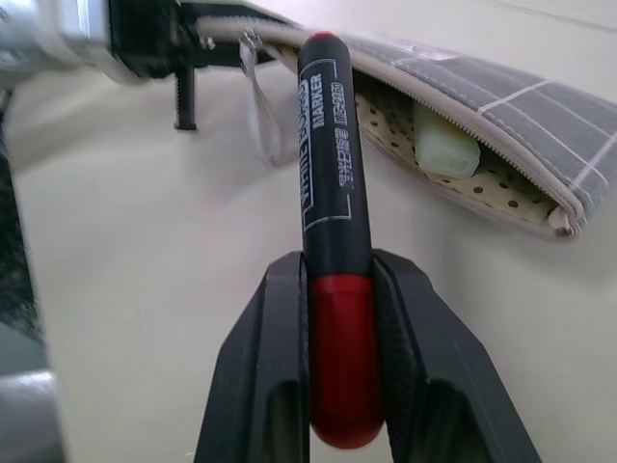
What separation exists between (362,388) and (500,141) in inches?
4.03

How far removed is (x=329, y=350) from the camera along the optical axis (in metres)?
0.076

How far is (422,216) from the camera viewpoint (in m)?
0.174

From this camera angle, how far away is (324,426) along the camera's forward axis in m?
0.073

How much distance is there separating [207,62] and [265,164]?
0.081 meters

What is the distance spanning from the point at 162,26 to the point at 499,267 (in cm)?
20.7

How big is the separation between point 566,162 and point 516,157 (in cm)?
2.1

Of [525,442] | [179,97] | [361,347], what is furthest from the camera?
[179,97]

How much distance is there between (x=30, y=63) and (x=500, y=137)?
0.270m

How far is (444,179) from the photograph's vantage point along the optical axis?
171 mm

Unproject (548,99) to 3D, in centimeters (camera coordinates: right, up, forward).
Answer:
(10.8, 5.8, 16.6)

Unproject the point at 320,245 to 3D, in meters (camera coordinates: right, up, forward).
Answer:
(0.004, -0.003, 0.090)

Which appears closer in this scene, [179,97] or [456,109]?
[456,109]

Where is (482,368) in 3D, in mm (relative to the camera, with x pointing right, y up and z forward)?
(29, -23, 62)

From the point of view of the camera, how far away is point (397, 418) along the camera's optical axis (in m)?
0.067

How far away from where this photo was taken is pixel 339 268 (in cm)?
8.4

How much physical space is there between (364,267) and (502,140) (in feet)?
0.267

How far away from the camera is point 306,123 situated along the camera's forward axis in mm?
108

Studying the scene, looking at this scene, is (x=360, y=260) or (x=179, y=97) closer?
(x=360, y=260)

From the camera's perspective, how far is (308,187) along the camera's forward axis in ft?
0.326

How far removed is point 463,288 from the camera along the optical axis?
152 mm

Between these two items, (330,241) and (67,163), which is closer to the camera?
(330,241)

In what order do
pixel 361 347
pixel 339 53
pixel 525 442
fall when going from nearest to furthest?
pixel 525 442 < pixel 361 347 < pixel 339 53
